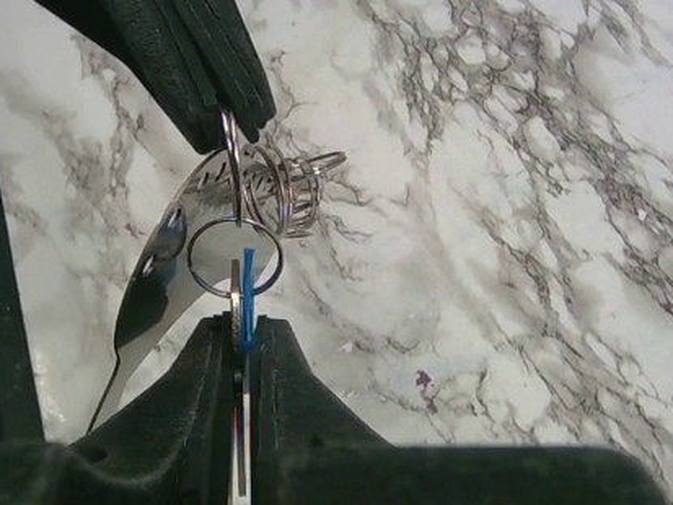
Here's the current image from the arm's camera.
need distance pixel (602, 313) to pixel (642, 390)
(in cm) 4.9
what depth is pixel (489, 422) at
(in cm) 36.2
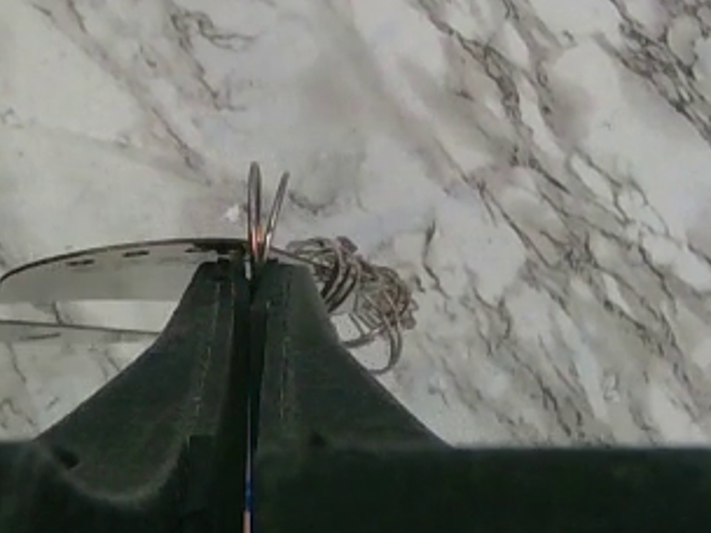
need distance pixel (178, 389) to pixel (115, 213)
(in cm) 27.0
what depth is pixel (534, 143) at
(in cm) 38.6
